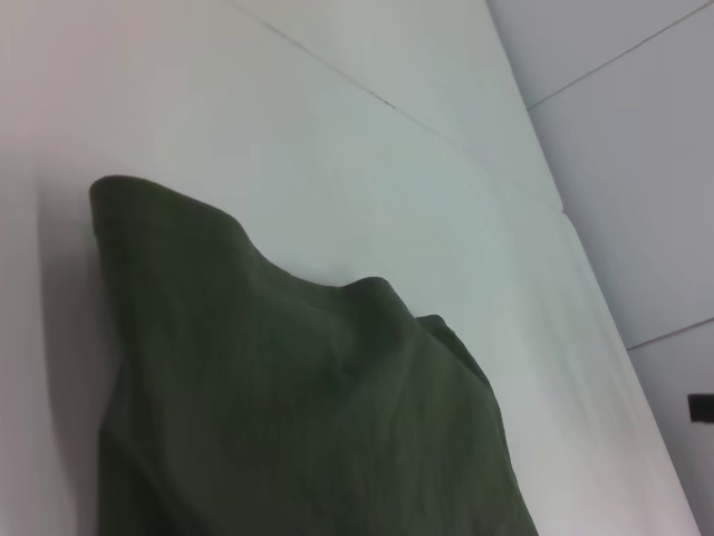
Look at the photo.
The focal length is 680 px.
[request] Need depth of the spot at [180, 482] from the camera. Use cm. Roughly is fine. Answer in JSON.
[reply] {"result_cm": 22}
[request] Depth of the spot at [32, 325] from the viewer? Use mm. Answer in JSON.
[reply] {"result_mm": 235}
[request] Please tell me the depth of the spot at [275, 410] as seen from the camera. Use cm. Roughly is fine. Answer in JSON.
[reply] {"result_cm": 26}
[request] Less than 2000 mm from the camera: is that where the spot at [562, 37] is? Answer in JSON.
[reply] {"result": true}
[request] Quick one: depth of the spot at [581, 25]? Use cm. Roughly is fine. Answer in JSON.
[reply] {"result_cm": 98}
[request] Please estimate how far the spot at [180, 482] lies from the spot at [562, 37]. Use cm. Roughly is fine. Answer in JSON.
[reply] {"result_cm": 95}
